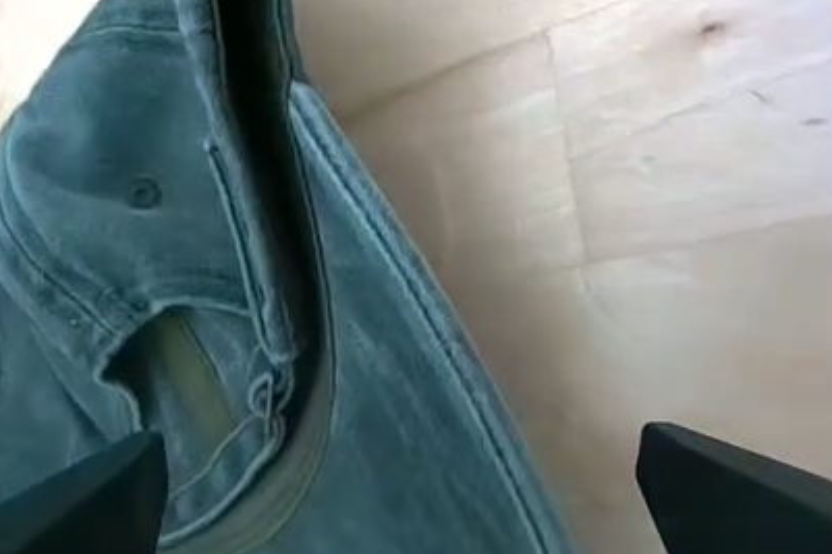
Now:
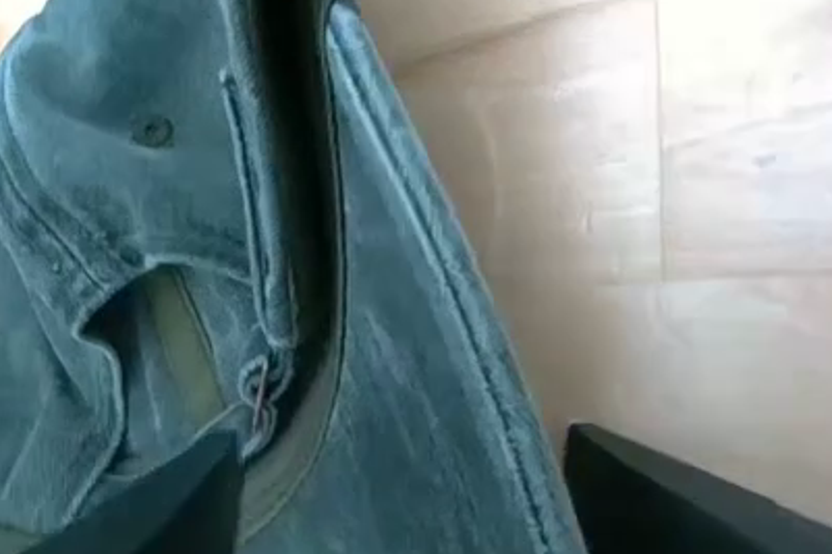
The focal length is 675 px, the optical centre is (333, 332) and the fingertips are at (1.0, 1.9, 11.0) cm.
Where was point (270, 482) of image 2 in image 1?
[286, 481]
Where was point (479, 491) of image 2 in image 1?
[458, 450]
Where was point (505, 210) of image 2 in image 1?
[453, 223]
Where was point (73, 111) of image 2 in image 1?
[71, 184]
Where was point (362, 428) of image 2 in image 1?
[359, 420]
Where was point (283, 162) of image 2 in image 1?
[264, 210]
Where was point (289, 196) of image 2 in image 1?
[273, 236]
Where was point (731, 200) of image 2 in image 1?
[629, 193]
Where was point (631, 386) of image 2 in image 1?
[571, 351]
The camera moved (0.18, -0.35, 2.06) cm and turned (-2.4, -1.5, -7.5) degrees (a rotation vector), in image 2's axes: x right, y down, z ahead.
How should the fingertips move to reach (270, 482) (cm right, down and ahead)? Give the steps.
In image 1: (286, 481)
Lens distortion: small
Corrected for the turn = (286, 481) rotated by (2.4, 1.5, 7.5) degrees = (287, 445)
Parallax in y = 445 − 482 = -37 px
Pixels from centre = 445 − 332 = 113 px
Depth = (focal length × move down − pixels from centre × move ahead) ÷ parallax = (675 × (-0.35) − 113 × 2.06) ÷ (-37) = (-236.25 − 232.78) ÷ (-37) = -469.03 ÷ (-37) = 12.7 cm
Right of the camera = (x − centre x) × depth ÷ focal length = (270 − 333) × 12.7 ÷ 675 = -1.2 cm
Down from the camera = (y − centre y) × depth ÷ focal length = (482 − 332) × 12.7 ÷ 675 = 2.8 cm
Offset = (right, down, depth) − fingertips = (-1.2, 2.8, 12.7) − (1.0, 1.9, 11.0) = (-2.2, 0.9, 1.7) cm
Between the fingers? maybe
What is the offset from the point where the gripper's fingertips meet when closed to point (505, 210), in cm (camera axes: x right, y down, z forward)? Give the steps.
In image 1: (453, 223)
Lens distortion: small
Corrected for the turn = (453, 223) rotated by (2.4, 1.5, 7.5) degrees = (487, 211)
Parallax in x = 487 − 505 = -18 px
Pixels from centre = 487 − 333 = 154 px
Depth = (focal length × move right − pixels from centre × move ahead) ÷ parallax = (675 × 0.18 − 154 × 2.06) ÷ (-18) = (121.5 − 317.24) ÷ (-18) = -195.74 ÷ (-18) = 10.9 cm
Right of the camera = (x − centre x) × depth ÷ focal length = (505 − 333) × 10.9 ÷ 675 = 2.8 cm
Down from the camera = (y − centre y) × depth ÷ focal length = (210 − 332) × 10.9 ÷ 675 = -2.0 cm
Offset = (right, down, depth) − fingertips = (2.8, -2.0, 10.9) − (1.0, 1.9, 11.0) = (1.8, -3.9, -0.1) cm
Between the fingers? no
